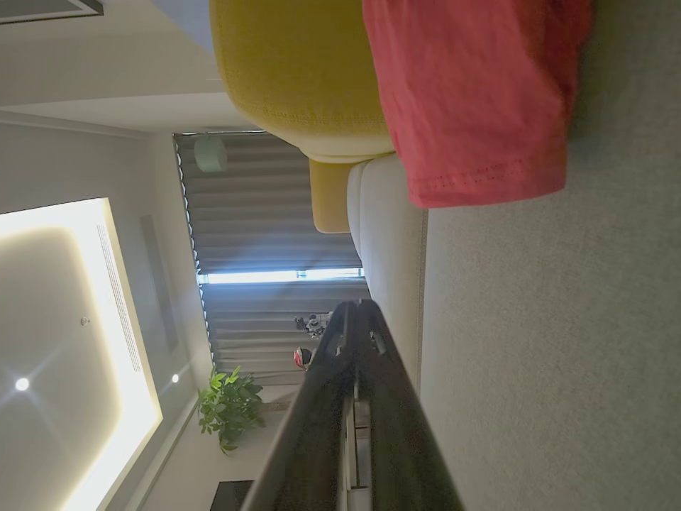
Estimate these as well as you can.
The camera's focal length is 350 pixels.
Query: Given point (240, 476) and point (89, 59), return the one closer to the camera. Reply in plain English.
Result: For point (240, 476) versus point (89, 59), closer to the camera is point (89, 59).
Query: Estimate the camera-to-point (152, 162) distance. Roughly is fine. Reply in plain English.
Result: The estimated depth of point (152, 162) from the camera is 12ft.
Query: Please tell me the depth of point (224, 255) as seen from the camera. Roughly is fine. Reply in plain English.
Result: In this image, the depth of point (224, 255) is roughly 13ft.
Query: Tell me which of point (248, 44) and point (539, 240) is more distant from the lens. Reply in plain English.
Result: In this photo, of point (248, 44) and point (539, 240), the more distant one is point (248, 44).
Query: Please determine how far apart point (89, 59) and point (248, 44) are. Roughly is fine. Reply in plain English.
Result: Taking depth into account, point (89, 59) and point (248, 44) are 6ft apart.
